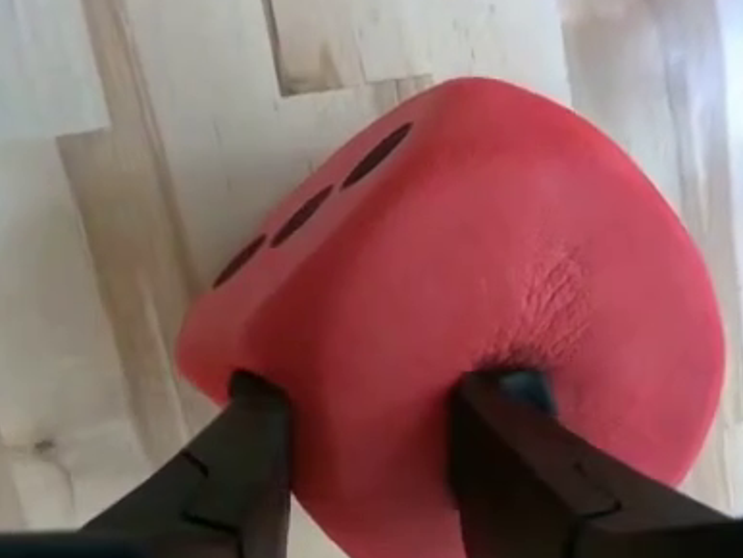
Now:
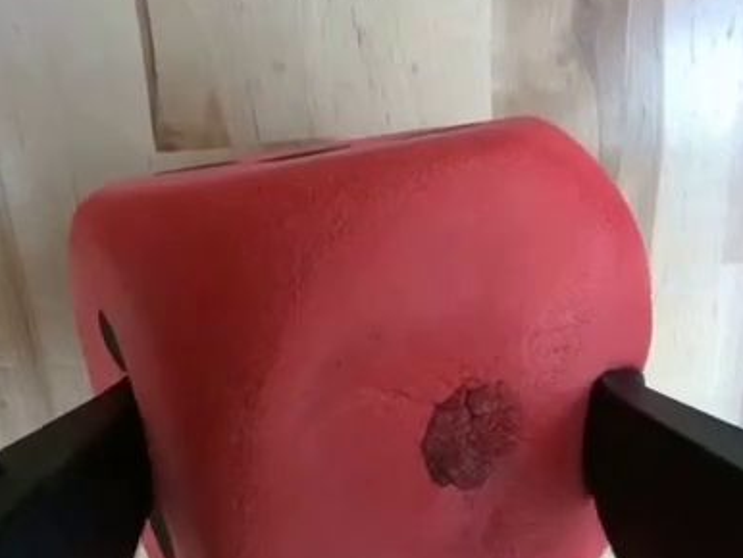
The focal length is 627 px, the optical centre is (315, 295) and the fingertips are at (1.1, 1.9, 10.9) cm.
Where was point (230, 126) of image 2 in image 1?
[340, 70]
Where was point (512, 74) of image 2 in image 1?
[577, 3]
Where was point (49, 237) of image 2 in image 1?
[199, 177]
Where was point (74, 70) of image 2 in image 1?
[210, 32]
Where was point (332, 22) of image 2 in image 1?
out of view
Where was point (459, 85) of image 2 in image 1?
[530, 20]
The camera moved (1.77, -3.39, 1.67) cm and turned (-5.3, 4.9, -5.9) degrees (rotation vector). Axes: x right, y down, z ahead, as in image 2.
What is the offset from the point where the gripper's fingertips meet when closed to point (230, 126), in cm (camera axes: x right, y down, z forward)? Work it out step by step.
Same point in image 1: (340, 70)
Lens distortion: small
With the camera's turn undone = (340, 70) rotated by (5.3, -4.9, 5.9) degrees = (313, 4)
Parallax in y = 4 - 126 = -122 px
Pixels from centre = 4 - 295 = -291 px
Depth = (focal length * move down - pixels from centre * move ahead) / parallax = (627 * (-3.39) - (-291) * 1.67) / (-122) = (-2125.53 - (-485.97)) / (-122) = -1639.56 / (-122) = 13.4 cm
Right of the camera = (x - centre x) * depth / focal length = (230 - 315) * 13.4 / 627 = -1.8 cm
Down from the camera = (y - centre y) * depth / focal length = (126 - 295) * 13.4 / 627 = -3.6 cm
From the fingertips = (right, down, depth) - fingertips = (-1.8, -3.6, 13.4) - (1.1, 1.9, 10.9) = (-2.9, -5.5, 2.5) cm
Would the fingertips close on that exact spot? no
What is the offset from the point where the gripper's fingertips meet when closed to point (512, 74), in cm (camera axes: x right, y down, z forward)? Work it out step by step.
Same point in image 1: (577, 3)
Lens distortion: small
With the camera's turn undone = (577, 3) rotated by (5.3, -4.9, 5.9) degrees = (558, -33)
Parallax in y = -33 - 74 = -107 px
Pixels from centre = -33 - 295 = -328 px
Depth = (focal length * move down - pixels from centre * move ahead) / parallax = (627 * (-3.39) - (-328) * 1.67) / (-107) = (-2125.53 - (-547.76)) / (-107) = -1577.77 / (-107) = 14.7 cm
Right of the camera = (x - centre x) * depth / focal length = (512 - 315) * 14.7 / 627 = 4.6 cm
Down from the camera = (y - centre y) * depth / focal length = (74 - 295) * 14.7 / 627 = -5.2 cm
From the fingertips = (right, down, depth) - fingertips = (4.6, -5.2, 14.7) - (1.1, 1.9, 10.9) = (3.5, -7.1, 3.8) cm
Would the fingertips close on that exact spot? no
